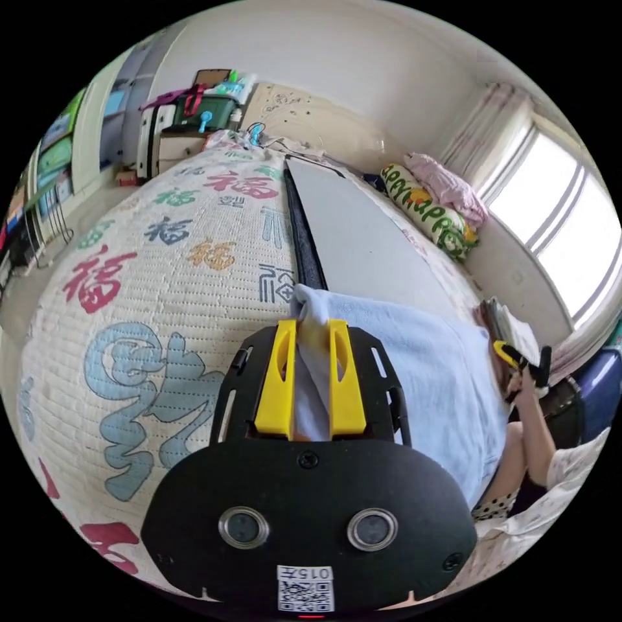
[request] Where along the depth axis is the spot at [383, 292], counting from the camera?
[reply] approx. 0.391 m
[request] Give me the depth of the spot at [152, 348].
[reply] approx. 0.170 m
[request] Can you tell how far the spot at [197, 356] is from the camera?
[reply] approx. 0.191 m
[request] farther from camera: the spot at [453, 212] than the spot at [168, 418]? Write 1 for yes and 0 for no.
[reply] 1
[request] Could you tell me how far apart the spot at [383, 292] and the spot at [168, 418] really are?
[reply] approx. 0.437 m
